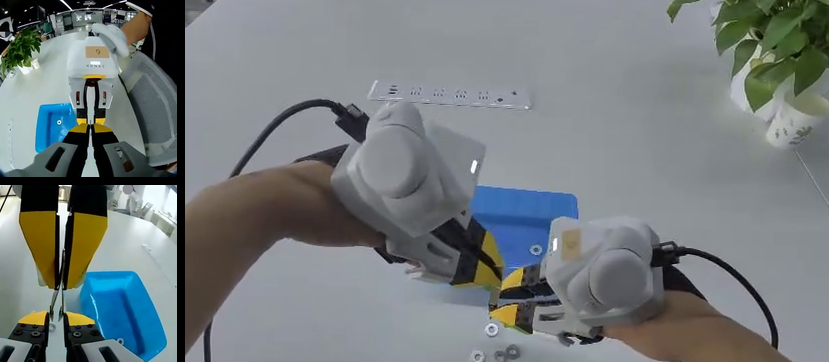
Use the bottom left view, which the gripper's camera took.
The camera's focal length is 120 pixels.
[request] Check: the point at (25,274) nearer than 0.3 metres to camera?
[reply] Yep.
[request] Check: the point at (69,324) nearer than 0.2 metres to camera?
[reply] Yep.
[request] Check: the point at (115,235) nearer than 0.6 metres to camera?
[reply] Yep.
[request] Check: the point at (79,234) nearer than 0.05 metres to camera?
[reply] Nope.
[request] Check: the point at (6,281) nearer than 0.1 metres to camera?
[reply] Nope.
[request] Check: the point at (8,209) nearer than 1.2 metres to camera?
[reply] Nope.
